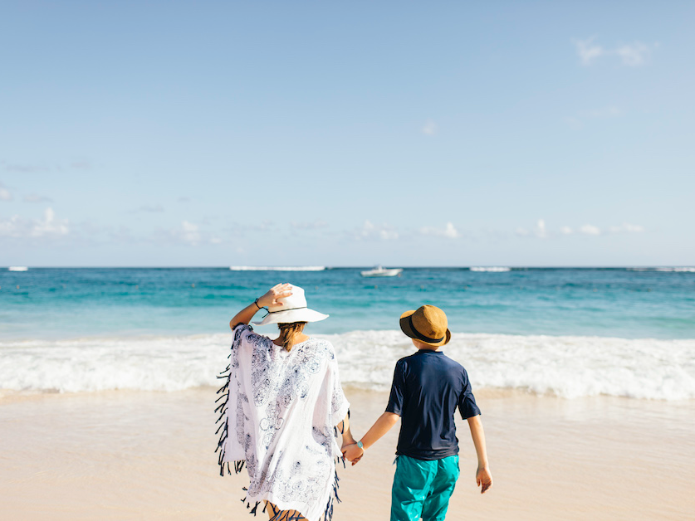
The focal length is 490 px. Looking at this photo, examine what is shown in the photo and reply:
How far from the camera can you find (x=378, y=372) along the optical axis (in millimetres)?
8267

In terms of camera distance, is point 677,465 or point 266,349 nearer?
point 266,349

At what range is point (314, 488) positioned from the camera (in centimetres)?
239

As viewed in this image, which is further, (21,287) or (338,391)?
(21,287)

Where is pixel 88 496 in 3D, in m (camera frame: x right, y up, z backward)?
(-2.18, -1.99, -4.10)

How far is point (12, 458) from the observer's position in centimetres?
483

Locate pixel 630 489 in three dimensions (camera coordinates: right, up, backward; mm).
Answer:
(2473, -2000, -4209)

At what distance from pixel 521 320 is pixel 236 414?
17535 mm

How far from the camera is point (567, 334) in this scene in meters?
15.1

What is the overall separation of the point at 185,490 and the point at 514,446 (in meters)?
3.33

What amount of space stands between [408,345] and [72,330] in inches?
429

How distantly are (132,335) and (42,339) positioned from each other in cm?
225

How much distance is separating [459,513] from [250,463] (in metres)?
2.16

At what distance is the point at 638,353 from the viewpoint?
9838 mm

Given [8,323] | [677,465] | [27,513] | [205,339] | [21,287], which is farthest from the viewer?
[21,287]

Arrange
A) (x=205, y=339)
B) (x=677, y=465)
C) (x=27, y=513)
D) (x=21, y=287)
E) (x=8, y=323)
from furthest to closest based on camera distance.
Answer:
(x=21, y=287)
(x=8, y=323)
(x=205, y=339)
(x=677, y=465)
(x=27, y=513)

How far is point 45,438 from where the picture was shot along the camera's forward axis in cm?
539

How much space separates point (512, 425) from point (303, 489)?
4.25 meters

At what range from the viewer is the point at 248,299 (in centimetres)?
2882

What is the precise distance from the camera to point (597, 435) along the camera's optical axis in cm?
551

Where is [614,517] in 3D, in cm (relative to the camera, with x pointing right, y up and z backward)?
(209, -201, -376)

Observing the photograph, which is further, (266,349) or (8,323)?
(8,323)

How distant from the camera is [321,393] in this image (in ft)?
7.90
